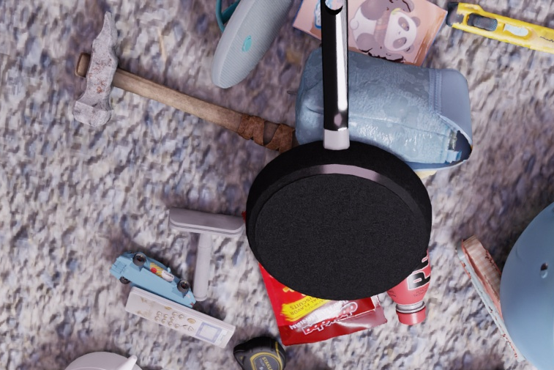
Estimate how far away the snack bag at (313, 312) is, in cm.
83.5
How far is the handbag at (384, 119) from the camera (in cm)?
72.2
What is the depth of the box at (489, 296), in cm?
85.1
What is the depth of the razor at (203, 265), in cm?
82.2
